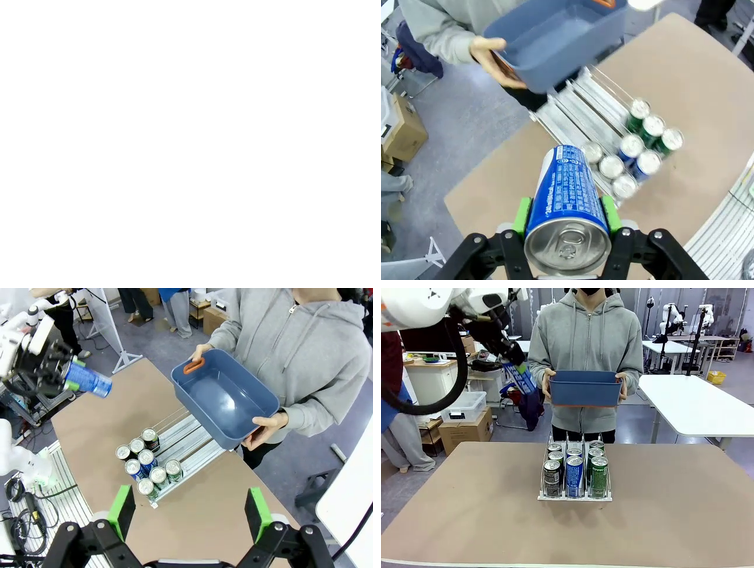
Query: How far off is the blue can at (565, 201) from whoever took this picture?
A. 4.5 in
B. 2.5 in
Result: A
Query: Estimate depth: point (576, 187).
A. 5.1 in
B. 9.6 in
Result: A
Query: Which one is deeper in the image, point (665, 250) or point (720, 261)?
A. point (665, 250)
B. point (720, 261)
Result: B
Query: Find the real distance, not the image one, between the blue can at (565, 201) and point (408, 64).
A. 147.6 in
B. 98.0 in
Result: B
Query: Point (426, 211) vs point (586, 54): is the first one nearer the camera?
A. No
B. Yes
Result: A
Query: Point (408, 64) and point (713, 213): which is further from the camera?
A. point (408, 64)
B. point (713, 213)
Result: A
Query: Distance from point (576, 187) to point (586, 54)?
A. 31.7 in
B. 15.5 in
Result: B
